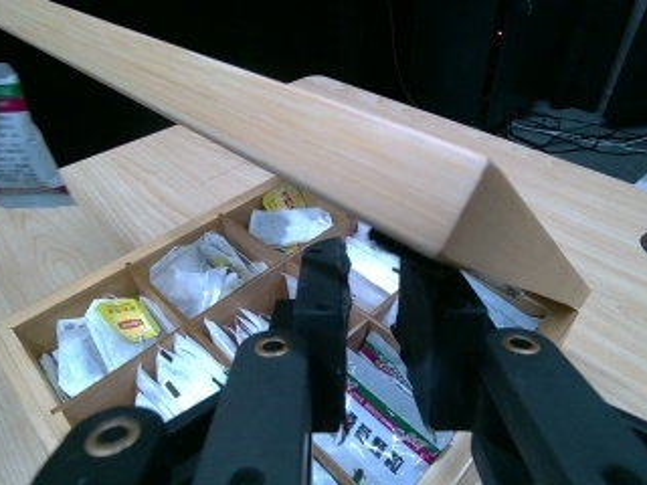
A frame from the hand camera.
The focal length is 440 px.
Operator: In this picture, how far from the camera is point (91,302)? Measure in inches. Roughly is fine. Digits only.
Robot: 10
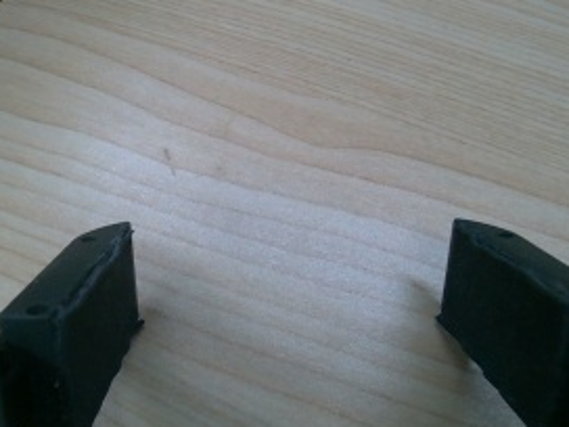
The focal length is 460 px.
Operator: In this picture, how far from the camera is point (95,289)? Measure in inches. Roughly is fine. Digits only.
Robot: 3
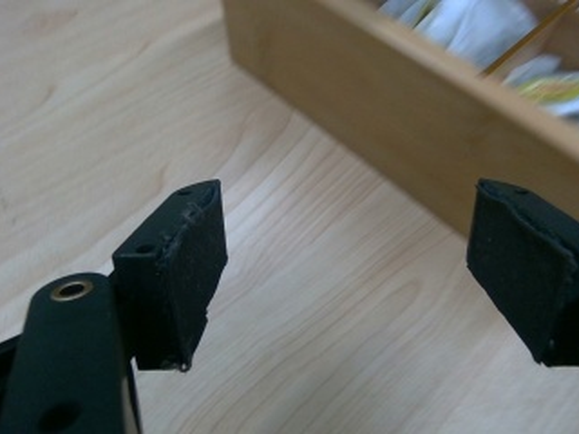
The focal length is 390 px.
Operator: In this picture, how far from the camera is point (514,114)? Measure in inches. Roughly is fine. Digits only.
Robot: 5
